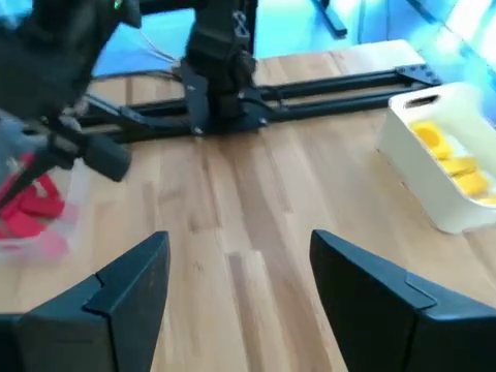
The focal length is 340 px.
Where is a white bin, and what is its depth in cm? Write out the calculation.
Location: (447, 103)
Edges: (410, 190), (494, 129)
Apparent size = √((494 − 410)² + (190 − 129)²) = 104 px
Actual size ≈ 14.8 cm
Depth = focal length × actual size ÷ apparent size = 340 × 14.8 ÷ 104 = 48.4 cm
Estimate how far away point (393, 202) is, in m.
0.47
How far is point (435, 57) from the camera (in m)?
2.18
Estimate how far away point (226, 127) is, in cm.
53.8
